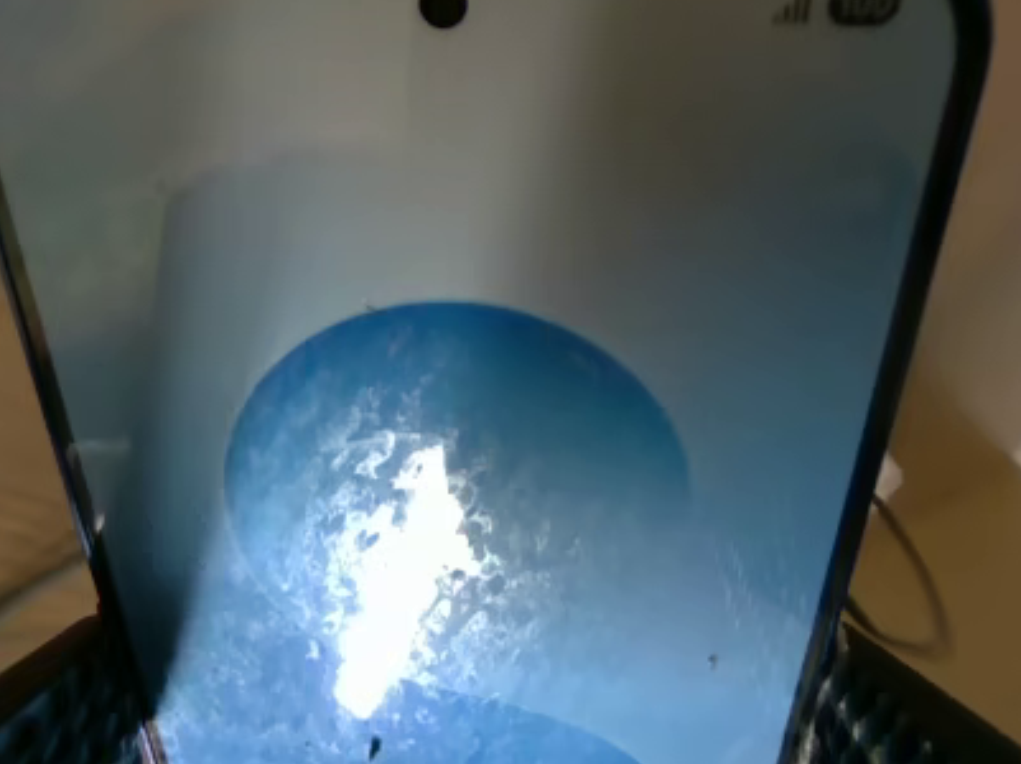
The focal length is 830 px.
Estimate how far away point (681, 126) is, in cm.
6.3
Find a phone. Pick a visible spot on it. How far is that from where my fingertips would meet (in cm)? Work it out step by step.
Where the fingertips would meet: pixel (466, 670), depth ~ 9.5 cm
Phone: pixel (464, 197), depth ~ 6.6 cm
Ahead = object depth - fingertip depth = 6.6 - 9.5 = -2.9 cm
Right of the fingertips ~ 0.0 cm
Down from the fingertips ~ -4.8 cm
Total distance = sqrt(ahead**2 + right**2 + down**2) = sqrt((-2.9)**2 + 0.0**2 + (-4.8)**2) = 5.6 cm
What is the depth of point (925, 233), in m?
0.066
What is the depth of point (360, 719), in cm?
9.0
